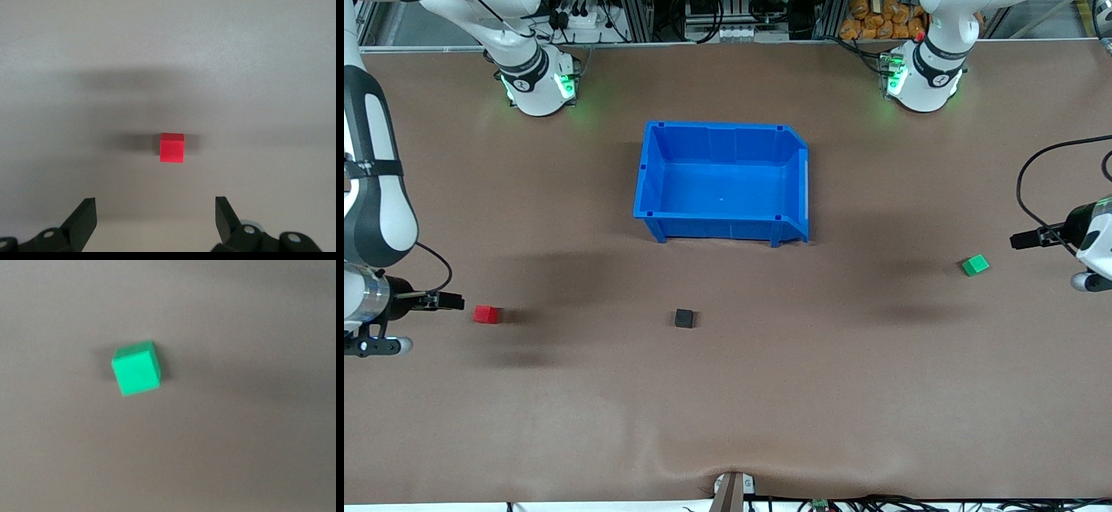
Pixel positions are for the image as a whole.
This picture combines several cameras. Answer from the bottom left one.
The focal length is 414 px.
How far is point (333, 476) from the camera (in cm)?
42.7
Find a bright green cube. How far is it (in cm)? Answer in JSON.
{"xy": [136, 368], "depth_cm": 35.4}
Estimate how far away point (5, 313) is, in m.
0.37
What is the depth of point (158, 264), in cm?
34.9
